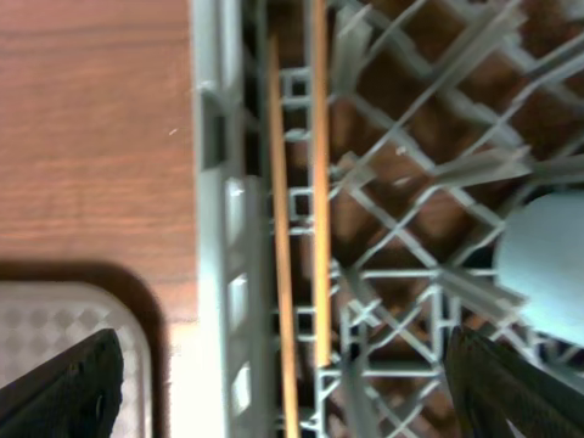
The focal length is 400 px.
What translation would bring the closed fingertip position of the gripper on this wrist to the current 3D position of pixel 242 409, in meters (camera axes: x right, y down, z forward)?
(-0.017, 0.046, 0.071)

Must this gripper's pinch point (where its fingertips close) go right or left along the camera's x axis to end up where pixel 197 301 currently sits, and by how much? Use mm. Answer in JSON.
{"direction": "left", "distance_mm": 54}

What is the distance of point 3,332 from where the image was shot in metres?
0.249

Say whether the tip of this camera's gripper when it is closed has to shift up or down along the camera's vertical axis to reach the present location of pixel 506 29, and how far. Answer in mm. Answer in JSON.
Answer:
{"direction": "up", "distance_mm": 102}

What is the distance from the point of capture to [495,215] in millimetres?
211

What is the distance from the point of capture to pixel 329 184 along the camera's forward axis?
22.4 centimetres

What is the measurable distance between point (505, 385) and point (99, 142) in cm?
24.7

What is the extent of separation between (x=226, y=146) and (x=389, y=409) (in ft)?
0.538

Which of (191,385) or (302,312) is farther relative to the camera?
(191,385)

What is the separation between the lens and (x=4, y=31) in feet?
0.804

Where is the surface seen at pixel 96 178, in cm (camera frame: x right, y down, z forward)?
(-12.4, -2.6, 24.5)

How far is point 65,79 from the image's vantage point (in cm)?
24.4

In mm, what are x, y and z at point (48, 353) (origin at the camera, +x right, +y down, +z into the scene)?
(-158, 87, 248)

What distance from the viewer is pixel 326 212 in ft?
0.690

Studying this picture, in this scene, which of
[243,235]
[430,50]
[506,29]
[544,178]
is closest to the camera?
[506,29]

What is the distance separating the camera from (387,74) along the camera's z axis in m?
0.231

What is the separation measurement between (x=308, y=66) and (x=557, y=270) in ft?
0.529

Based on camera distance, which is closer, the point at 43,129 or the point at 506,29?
the point at 506,29

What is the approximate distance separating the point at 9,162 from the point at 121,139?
0.078m

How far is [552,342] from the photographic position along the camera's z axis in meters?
0.212

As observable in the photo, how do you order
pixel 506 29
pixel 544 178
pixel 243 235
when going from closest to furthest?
pixel 506 29 → pixel 243 235 → pixel 544 178

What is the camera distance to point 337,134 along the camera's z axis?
233 mm

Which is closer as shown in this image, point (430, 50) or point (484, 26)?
point (484, 26)

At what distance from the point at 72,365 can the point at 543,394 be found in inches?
3.24

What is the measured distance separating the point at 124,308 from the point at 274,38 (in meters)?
0.187

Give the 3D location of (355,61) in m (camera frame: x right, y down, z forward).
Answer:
(0.027, -0.067, 0.169)

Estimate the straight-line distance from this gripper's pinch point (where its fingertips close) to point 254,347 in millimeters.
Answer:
93
